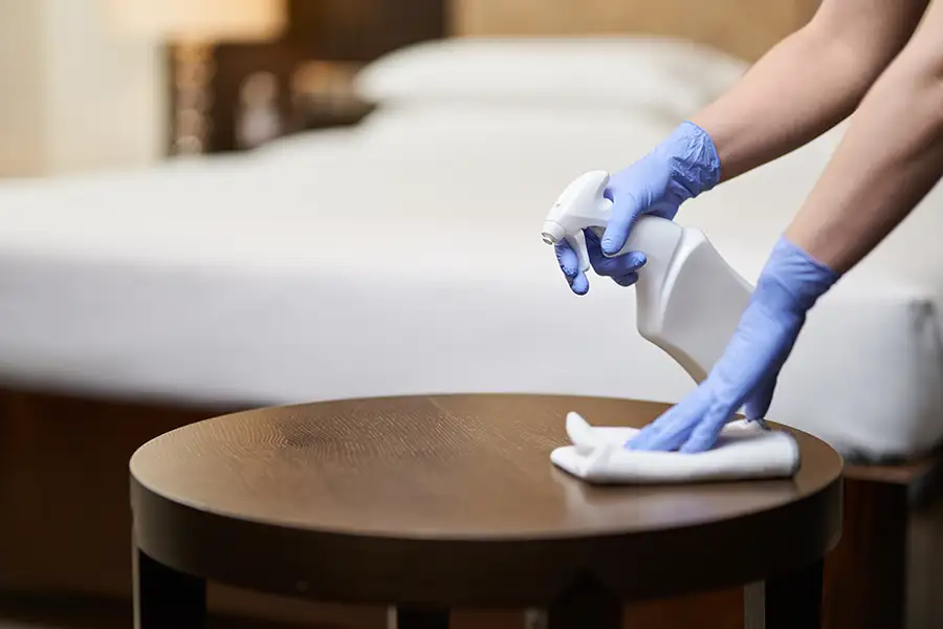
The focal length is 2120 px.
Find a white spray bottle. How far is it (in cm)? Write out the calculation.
Position in the image: (665, 280)
Edges: (567, 186), (728, 339)
Apparent span = sqrt((728 - 567)**2 + (339 - 186)**2) = 222 px
Real span ~ 18.4 cm
Depth = focal length * real span / apparent span = 2120 * 18.4 / 222 = 175.7 cm
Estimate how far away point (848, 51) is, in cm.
184.0
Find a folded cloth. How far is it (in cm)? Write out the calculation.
Position in the image: (676, 465)
Edges: (550, 455), (797, 455)
Apparent span = 797 - 550 = 247 px
Real span ~ 19.5 cm
Depth = focal length * real span / apparent span = 2120 * 19.5 / 247 = 167.4 cm
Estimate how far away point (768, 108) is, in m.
1.852
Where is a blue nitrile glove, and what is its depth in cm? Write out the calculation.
Position in the image: (745, 356)
Edges: (676, 449), (816, 262)
Apparent span = sqrt((816 - 676)**2 + (449 - 262)**2) = 234 px
Real span ~ 19.1 cm
Depth = focal length * real span / apparent span = 2120 * 19.1 / 234 = 173.0 cm
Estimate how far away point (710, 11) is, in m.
4.425
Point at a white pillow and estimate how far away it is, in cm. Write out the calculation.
Position in the image: (552, 73)
Edges: (357, 77), (744, 70)
Apparent span = sqrt((744 - 357)**2 + (77 - 70)**2) = 387 px
Real span ~ 73.8 cm
Depth = focal length * real span / apparent span = 2120 * 73.8 / 387 = 404.3 cm
